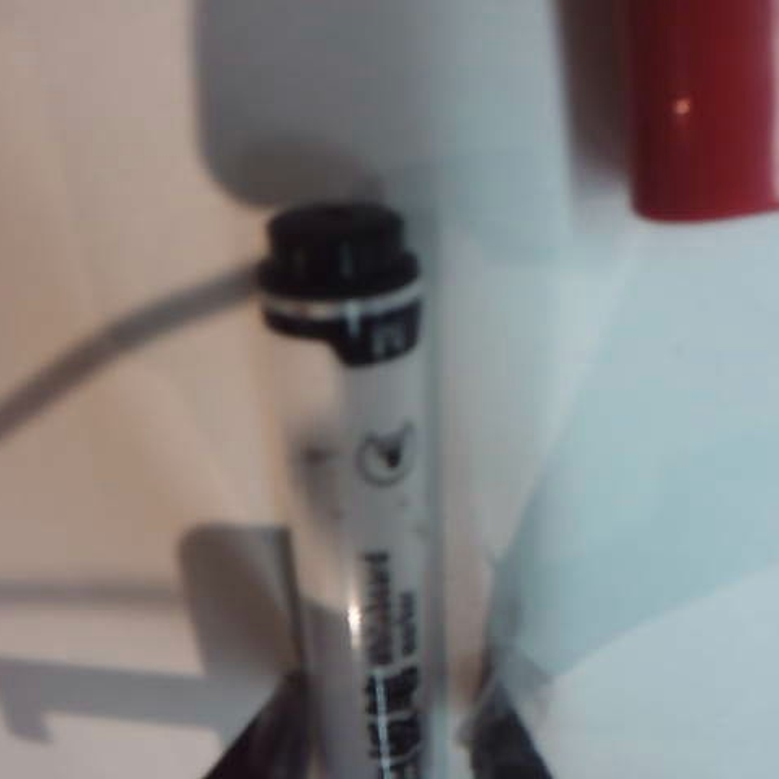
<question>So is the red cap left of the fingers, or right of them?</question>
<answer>Right, judging by the image.</answer>
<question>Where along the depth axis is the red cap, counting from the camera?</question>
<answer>5.3 cm.</answer>
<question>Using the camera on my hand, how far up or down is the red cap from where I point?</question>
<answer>Target offset 7.1 cm up.</answer>
